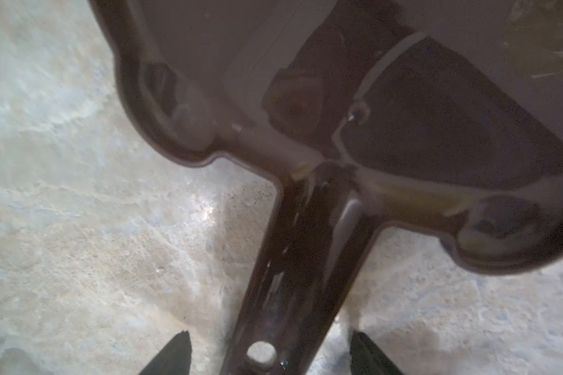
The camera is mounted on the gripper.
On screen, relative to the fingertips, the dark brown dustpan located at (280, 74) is higher.
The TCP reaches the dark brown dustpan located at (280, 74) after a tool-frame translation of 0.2 in to the right, 3.5 in up and 0.6 in forward.
